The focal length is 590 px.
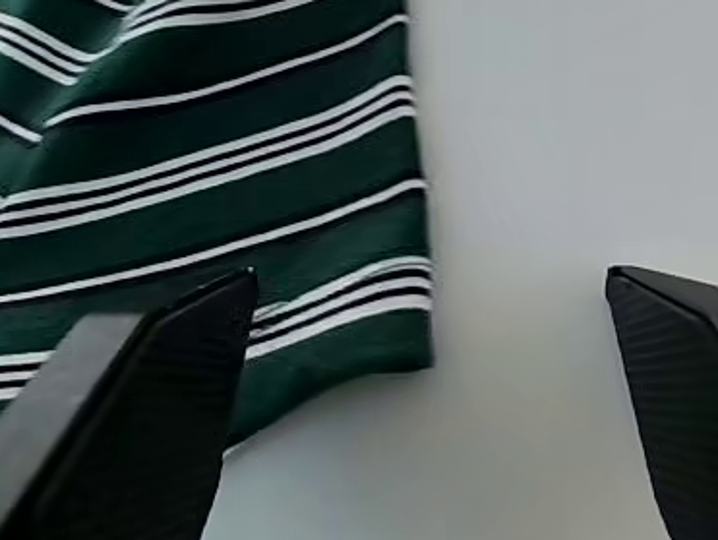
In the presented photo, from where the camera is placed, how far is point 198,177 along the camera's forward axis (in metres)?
0.130

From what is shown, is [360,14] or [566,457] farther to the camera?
[360,14]

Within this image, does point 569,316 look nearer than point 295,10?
Yes

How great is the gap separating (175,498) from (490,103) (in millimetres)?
90

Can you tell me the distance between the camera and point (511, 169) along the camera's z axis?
0.113 metres

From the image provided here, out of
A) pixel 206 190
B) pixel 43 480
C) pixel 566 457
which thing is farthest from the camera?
pixel 206 190

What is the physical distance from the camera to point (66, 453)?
0.060 meters

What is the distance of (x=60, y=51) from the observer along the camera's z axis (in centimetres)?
15.0

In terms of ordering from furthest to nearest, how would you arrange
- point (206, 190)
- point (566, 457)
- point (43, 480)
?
point (206, 190) → point (566, 457) → point (43, 480)

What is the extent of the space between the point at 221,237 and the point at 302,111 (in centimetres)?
3.2

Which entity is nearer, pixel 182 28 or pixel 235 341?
pixel 235 341

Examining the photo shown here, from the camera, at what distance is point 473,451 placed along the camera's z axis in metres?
0.099

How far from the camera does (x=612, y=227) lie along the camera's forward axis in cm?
10.3

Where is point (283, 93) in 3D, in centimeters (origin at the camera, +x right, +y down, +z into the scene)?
(-1.6, -3.9, 13.1)

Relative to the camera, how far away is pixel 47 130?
13.9 cm

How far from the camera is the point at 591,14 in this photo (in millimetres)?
117

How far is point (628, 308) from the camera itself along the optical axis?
0.087 m

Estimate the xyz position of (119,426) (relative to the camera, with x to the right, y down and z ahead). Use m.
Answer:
(-0.024, 0.016, 0.066)

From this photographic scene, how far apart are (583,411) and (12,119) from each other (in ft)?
0.462

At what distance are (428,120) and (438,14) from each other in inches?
1.09

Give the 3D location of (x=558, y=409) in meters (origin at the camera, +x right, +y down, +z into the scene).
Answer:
(0.034, 0.024, 0.097)

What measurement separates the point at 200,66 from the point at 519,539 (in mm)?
115

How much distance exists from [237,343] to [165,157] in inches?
2.14
